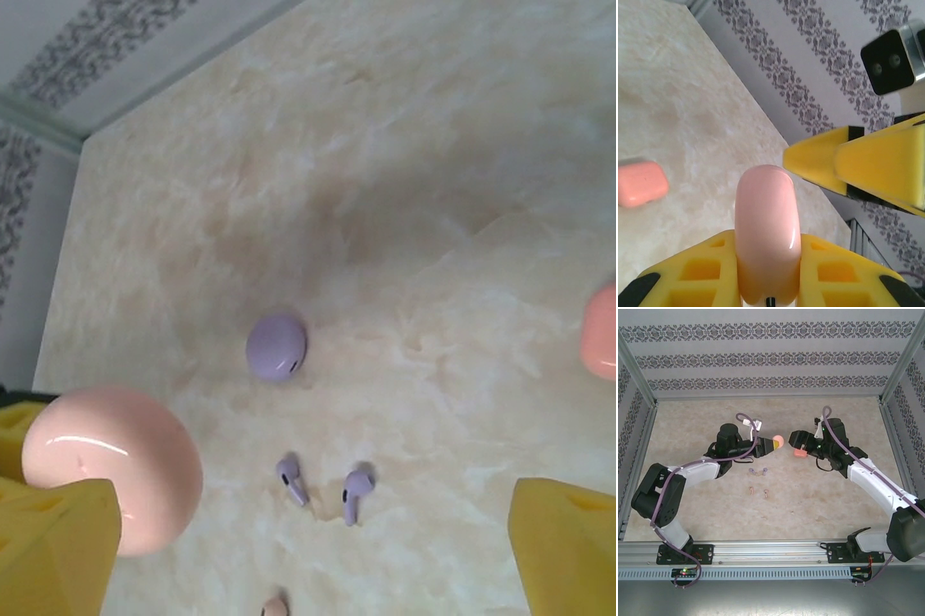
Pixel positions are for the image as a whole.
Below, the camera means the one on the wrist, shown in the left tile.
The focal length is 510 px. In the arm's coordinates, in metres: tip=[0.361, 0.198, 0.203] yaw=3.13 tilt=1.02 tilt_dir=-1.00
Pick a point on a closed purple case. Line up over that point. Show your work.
Closed purple case: at (277, 346)
Spot straight below the gripper: (589, 495)
Offset right in the image: about -0.178 m
Offset up in the image: about 0.099 m
Image right, in the arm's axes = (cos(yaw), sin(yaw)) = (cos(3.13), sin(3.13)) = (-1.000, 0.012)
Image up, in the arm's axes = (-sin(yaw), cos(yaw)) = (-0.012, -1.000)
Move = offset right * image right + offset up * image up = -0.178 * (-1.000, 0.012) + 0.099 * (-0.012, -1.000) = (0.177, -0.101) m
Target = tip + move = (0.361, 0.198) + (0.177, -0.101) = (0.538, 0.097) m
Length of the move = sqrt(0.177^2 + (-0.101)^2) = 0.204 m
Lined up already (within 0.02 m)? 0.204 >= 0.02, so no
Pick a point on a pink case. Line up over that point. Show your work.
Pink case: at (113, 469)
Spot straight below the gripper: (589, 495)
Offset right in the image: about -0.055 m
Offset up in the image: about 0.007 m
Image right, in the arm's axes = (cos(yaw), sin(yaw)) = (cos(3.13), sin(3.13)) = (-1.000, 0.012)
Image up, in the arm's axes = (-sin(yaw), cos(yaw)) = (-0.012, -1.000)
Move = offset right * image right + offset up * image up = -0.055 * (-1.000, 0.012) + 0.007 * (-0.012, -1.000) = (0.055, -0.008) m
Target = tip + move = (0.361, 0.198) + (0.055, -0.008) = (0.416, 0.190) m
Length of the move = sqrt(0.055^2 + (-0.008)^2) = 0.056 m
Lined up already (within 0.02 m)? 0.056 >= 0.02, so no
